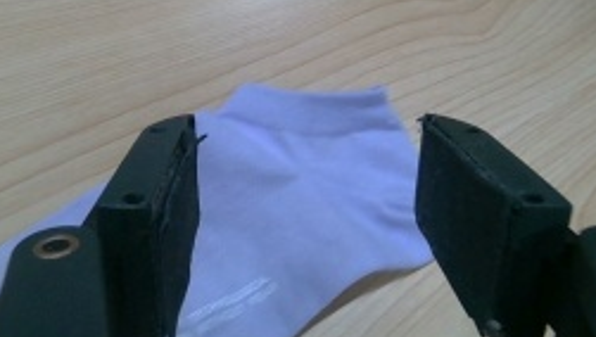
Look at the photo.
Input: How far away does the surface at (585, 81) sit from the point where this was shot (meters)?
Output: It's 0.241 meters away.
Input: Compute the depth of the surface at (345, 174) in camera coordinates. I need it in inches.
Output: Roughly 7.5 inches.
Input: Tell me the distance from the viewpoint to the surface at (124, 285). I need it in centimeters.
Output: 7.4 centimeters, roughly.
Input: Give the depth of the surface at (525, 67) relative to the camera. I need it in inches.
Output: Its depth is about 9.5 inches.
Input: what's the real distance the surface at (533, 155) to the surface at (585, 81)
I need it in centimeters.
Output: Somewhere around 5.5 centimeters.
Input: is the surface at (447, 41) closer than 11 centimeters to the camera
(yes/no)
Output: No
